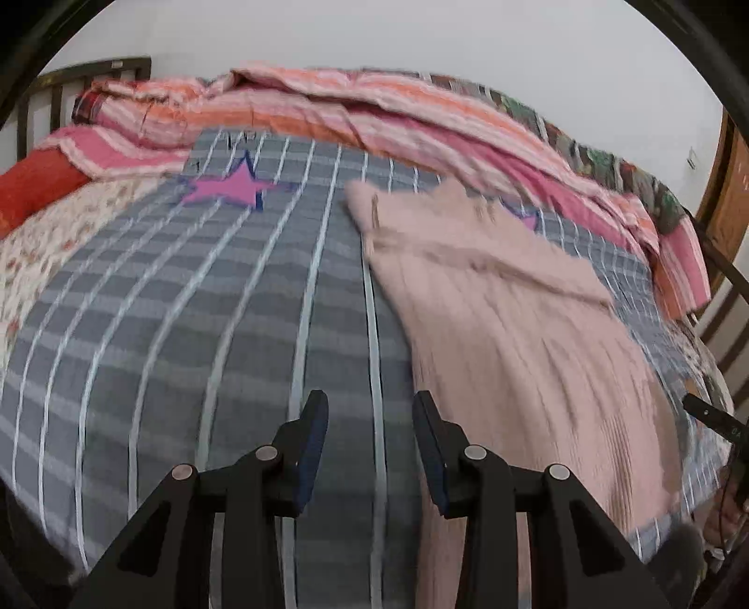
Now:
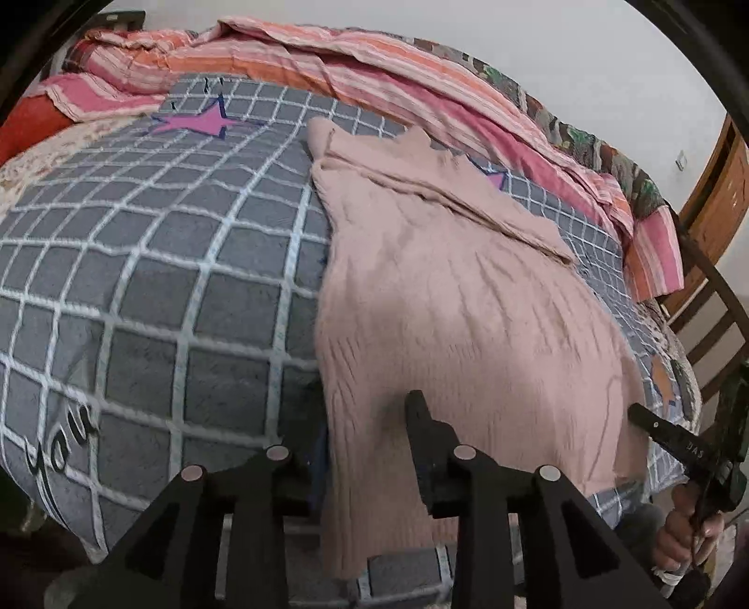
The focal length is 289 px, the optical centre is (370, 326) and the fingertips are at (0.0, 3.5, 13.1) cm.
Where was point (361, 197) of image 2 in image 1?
[423, 285]
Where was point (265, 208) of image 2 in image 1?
[334, 316]
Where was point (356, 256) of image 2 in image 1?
[436, 368]
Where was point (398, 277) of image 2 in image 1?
[476, 383]
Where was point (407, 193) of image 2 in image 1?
[460, 267]
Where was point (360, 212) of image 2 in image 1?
[426, 306]
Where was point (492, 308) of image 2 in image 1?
[554, 393]
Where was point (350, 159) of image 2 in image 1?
[401, 235]
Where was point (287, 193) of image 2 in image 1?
[351, 291]
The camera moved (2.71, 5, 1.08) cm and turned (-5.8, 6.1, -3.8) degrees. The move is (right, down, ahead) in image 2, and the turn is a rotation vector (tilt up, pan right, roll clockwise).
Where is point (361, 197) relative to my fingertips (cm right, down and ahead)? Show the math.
Match in image 1: (423, 285)
Lens distortion: too large to triangulate
Estimated depth ≈ 21.4 cm
Right of the camera ≈ -0.7 cm
Down from the camera ≈ -10.3 cm
From the fingertips = (right, down, depth) - fingertips = (-0.7, -10.3, 21.4) - (0.0, 3.5, 13.1) = (-0.7, -13.8, 8.3) cm
Is that point where the fingertips would close? no
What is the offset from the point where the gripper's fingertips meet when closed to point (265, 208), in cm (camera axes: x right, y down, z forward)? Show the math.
Match in image 1: (334, 316)
Lens distortion: too large to triangulate
Estimated depth ≈ 16.7 cm
Right of the camera ≈ -6.8 cm
Down from the camera ≈ -7.6 cm
From the fingertips = (right, down, depth) - fingertips = (-6.8, -7.6, 16.7) - (0.0, 3.5, 13.1) = (-6.8, -11.1, 3.6) cm
Is that point where the fingertips would close? no
